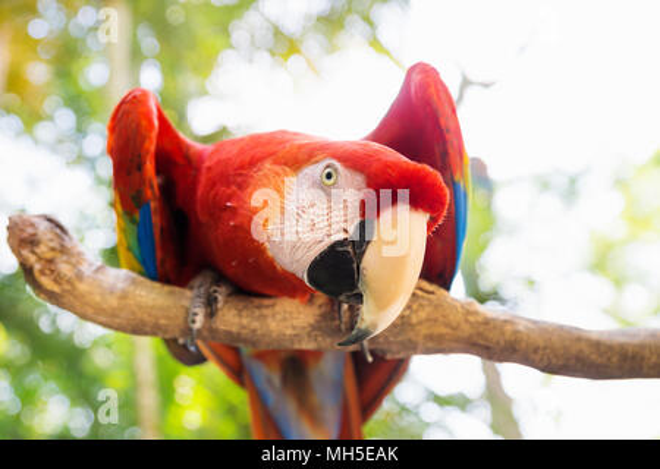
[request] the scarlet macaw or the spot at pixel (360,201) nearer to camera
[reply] The spot at pixel (360,201)
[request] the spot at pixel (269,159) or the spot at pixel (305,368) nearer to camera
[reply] The spot at pixel (269,159)
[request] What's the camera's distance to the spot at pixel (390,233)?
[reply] Roughly 35.0 cm
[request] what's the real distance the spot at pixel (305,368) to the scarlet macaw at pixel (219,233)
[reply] Roughly 11.0 cm
